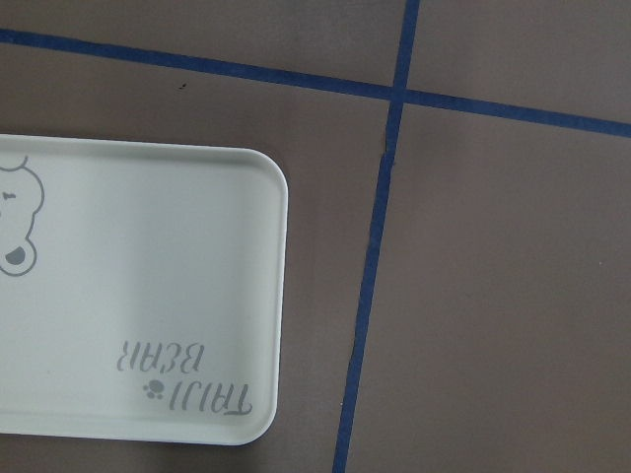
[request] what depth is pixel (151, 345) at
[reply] Around 35.1 cm
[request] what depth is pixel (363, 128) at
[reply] Around 34.4 cm
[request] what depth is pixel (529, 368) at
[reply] Around 36.1 cm
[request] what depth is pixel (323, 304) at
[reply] Around 35.3 cm
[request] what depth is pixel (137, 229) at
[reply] Around 34.4 cm
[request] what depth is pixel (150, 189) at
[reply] Around 34.2 cm
